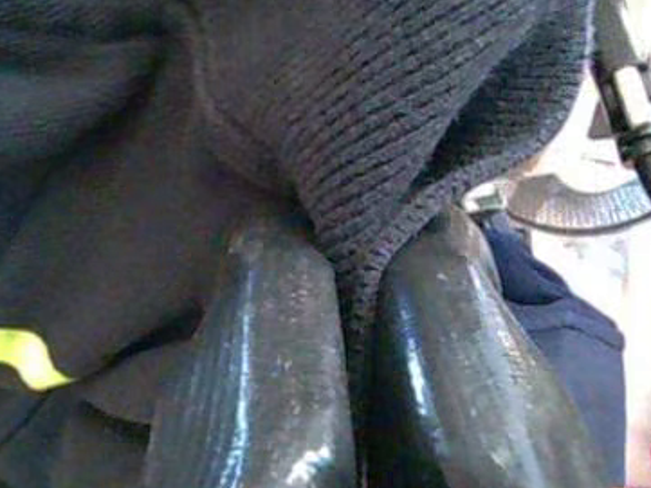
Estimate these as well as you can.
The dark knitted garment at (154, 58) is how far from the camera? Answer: 9.2 cm
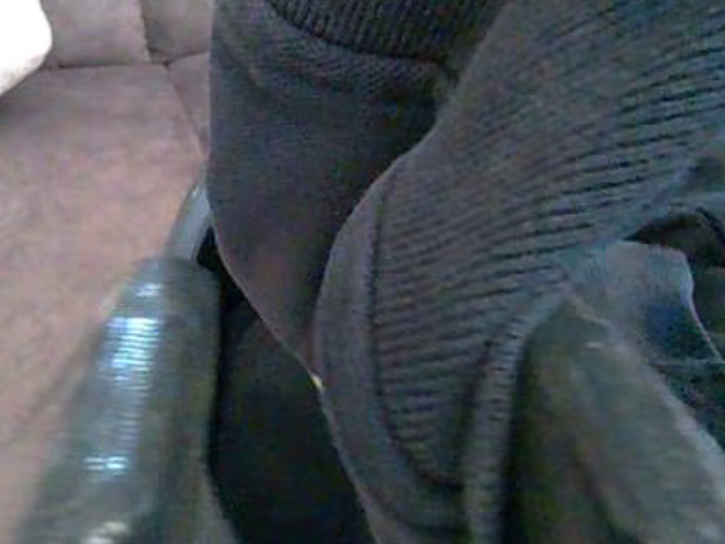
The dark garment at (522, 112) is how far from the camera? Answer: 7.0 cm
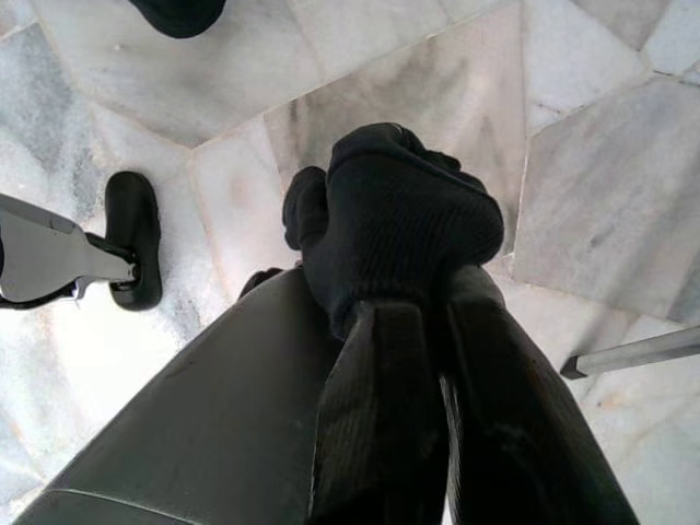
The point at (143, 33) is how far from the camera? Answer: 56.4 cm
